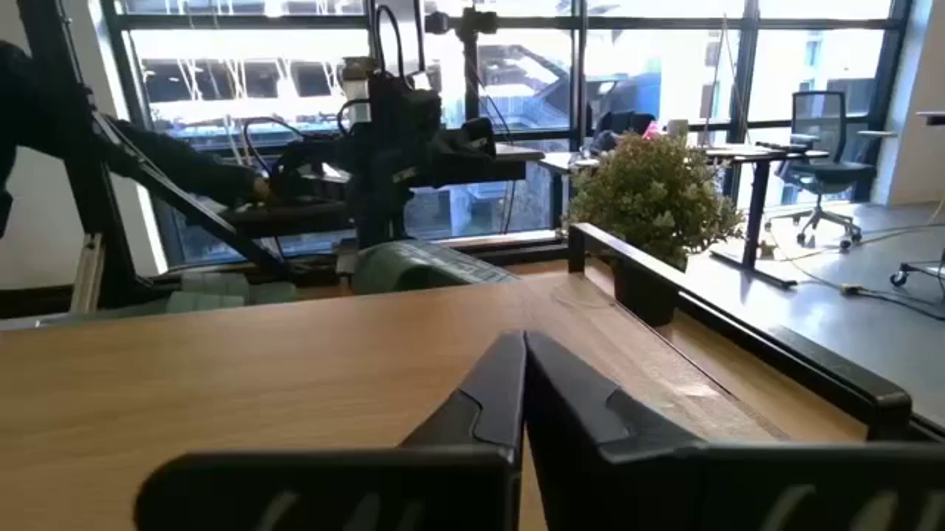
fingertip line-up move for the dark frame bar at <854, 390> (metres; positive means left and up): [-0.31, -0.18]
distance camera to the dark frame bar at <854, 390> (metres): 0.40
